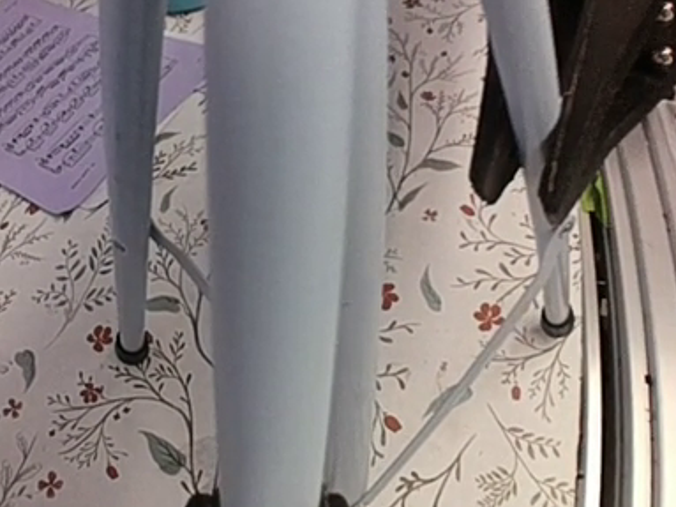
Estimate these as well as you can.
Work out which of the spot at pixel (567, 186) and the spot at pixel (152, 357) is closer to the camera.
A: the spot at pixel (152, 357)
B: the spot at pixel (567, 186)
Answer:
B
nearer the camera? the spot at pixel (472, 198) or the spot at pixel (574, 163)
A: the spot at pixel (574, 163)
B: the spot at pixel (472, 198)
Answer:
A
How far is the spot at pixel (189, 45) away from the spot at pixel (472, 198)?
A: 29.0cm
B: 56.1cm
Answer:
A
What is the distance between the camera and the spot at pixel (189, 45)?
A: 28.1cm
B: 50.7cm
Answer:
B
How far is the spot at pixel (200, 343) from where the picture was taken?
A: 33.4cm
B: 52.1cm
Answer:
A
